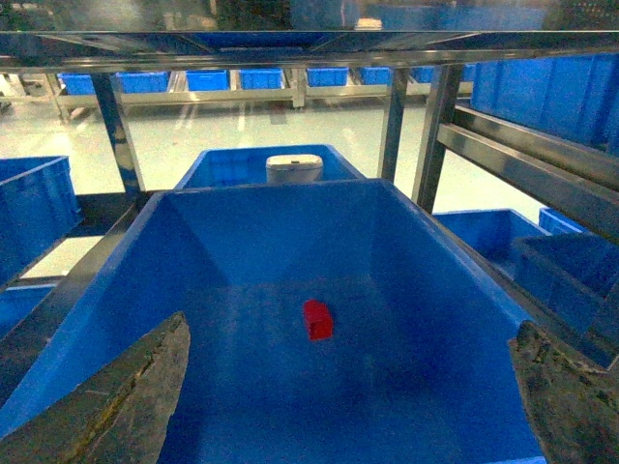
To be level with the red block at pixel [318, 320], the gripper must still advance 31.9 centimetres.
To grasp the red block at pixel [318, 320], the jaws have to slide left.
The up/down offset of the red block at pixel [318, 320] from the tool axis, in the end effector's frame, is 28.4 centimetres down.
